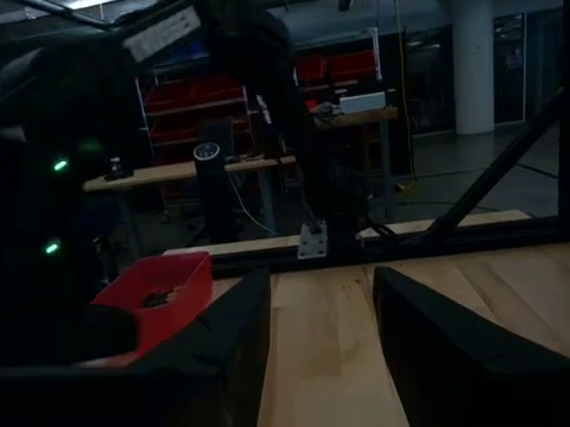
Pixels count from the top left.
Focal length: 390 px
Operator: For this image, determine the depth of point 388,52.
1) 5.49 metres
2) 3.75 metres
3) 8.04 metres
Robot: 2)
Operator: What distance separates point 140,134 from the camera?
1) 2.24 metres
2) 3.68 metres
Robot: 2)
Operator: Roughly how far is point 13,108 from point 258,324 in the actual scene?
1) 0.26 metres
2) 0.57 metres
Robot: 1)
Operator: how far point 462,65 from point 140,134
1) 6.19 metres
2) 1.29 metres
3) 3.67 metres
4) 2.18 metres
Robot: 3)
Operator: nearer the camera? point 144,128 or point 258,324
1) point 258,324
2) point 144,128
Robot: 1)
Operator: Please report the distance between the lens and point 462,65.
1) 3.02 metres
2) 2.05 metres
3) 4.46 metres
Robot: 3)
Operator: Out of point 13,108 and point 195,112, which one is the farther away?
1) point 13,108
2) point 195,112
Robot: 2)
